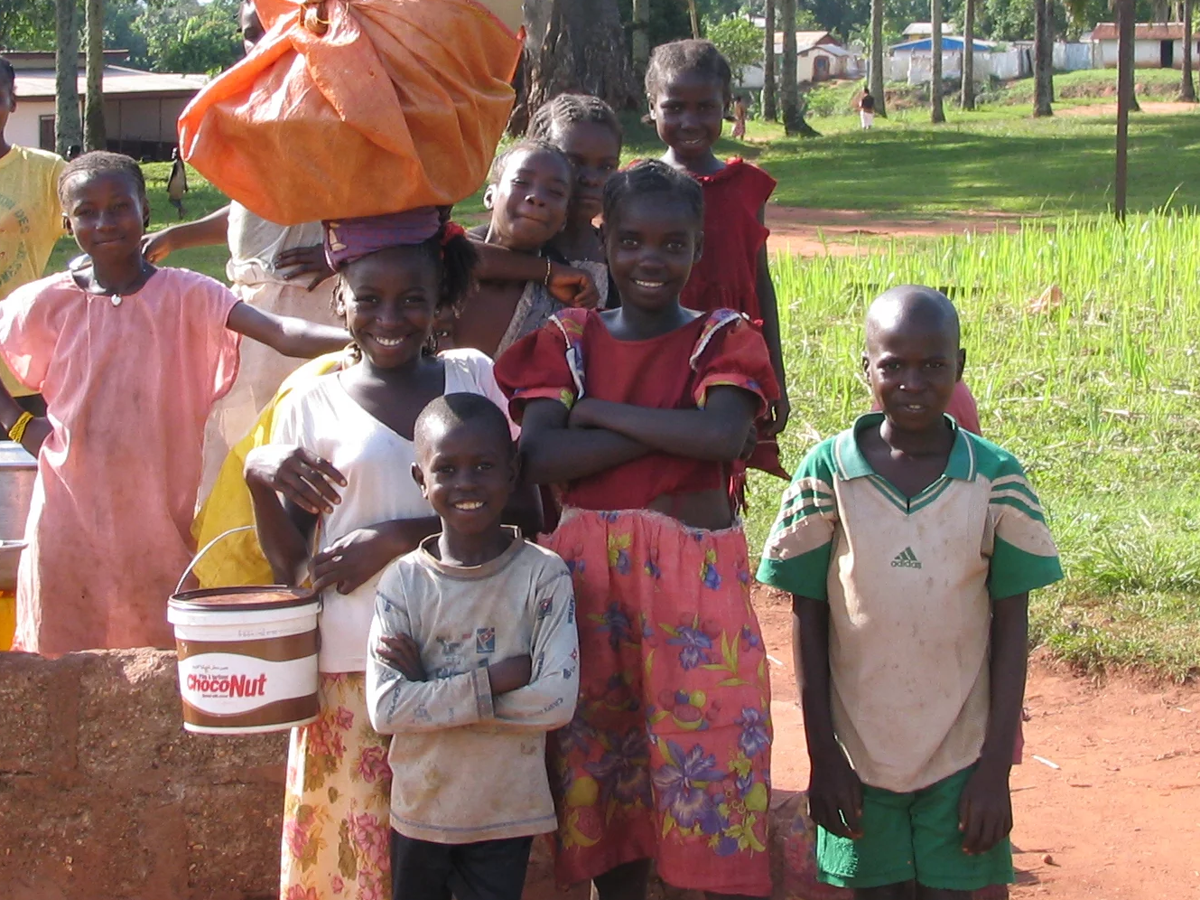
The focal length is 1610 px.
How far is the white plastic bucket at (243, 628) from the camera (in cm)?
245.7
